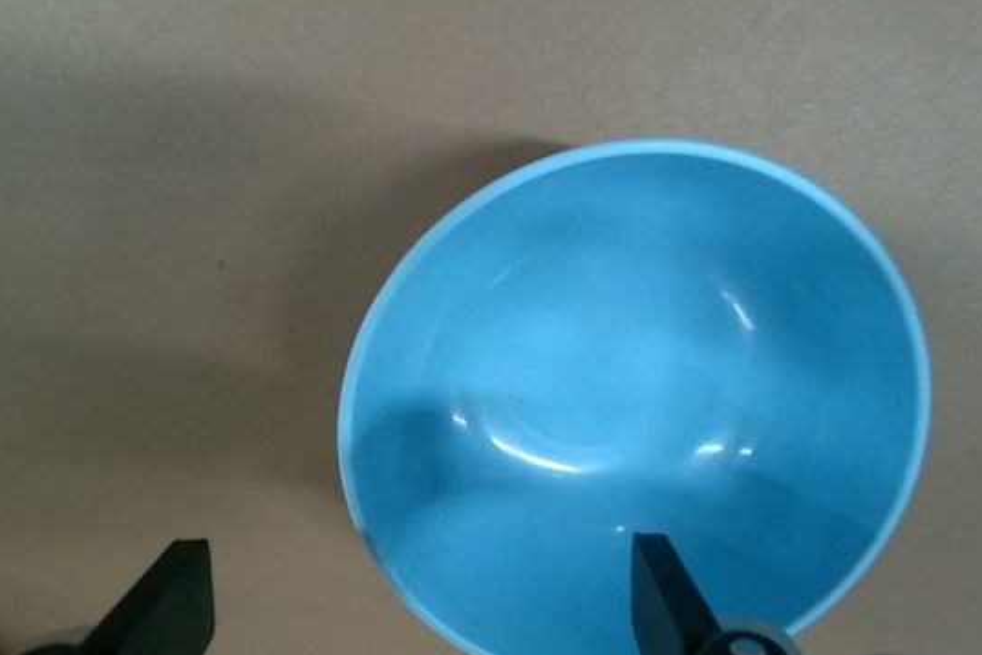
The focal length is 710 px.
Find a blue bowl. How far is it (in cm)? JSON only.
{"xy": [650, 337], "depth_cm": 20.6}
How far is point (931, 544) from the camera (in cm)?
23.2
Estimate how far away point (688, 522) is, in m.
0.204
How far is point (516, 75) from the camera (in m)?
0.192
